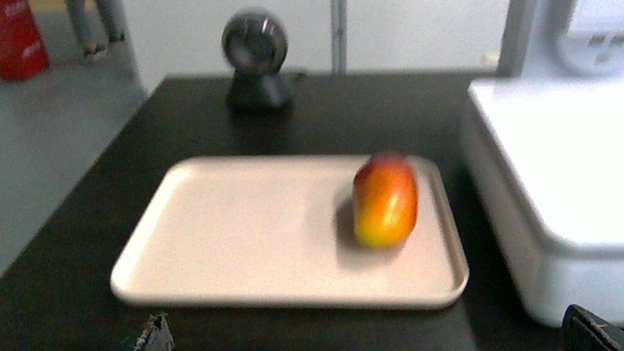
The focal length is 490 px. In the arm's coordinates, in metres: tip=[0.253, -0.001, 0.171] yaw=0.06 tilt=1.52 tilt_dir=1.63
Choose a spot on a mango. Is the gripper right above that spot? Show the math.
Mango: at (387, 198)
Where the gripper would land: below the image
Offset right in the image: about 0.049 m
Offset up in the image: about 0.291 m
Image right, in the arm's axes = (cos(yaw), sin(yaw)) = (cos(0.06), sin(0.06)) = (0.998, 0.060)
Image up, in the arm's axes = (-sin(yaw), cos(yaw)) = (-0.060, 0.998)
Move = offset right * image right + offset up * image up = 0.049 * (0.998, 0.060) + 0.291 * (-0.060, 0.998) = (0.031, 0.293) m
Target = tip + move = (0.253, -0.001) + (0.031, 0.293) = (0.284, 0.292) m
Distance to move = sqrt(0.031^2 + 0.293^2) = 0.295 m
Lined up (within 0.02 m)? 0.295 >= 0.02, so no
